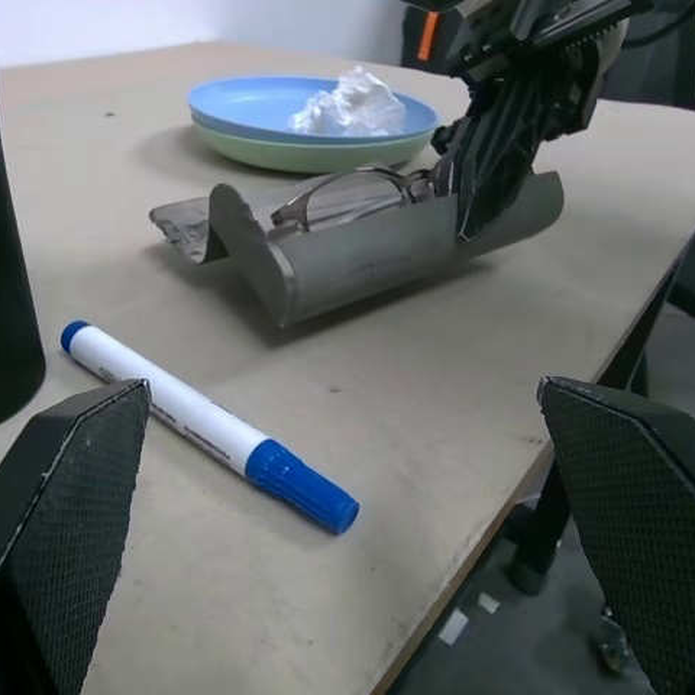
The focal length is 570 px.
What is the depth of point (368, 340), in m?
0.219
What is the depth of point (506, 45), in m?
0.222
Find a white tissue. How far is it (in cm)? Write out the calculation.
Position in the image: (349, 106)
Edges: (307, 102), (400, 102)
Span in the image = 400 - 307 = 93 px
Real span: about 6.5 cm
Distance = focal length * real span / span in the image = 570 * 6.5 / 93 = 39.8 cm
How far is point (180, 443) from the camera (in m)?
0.170
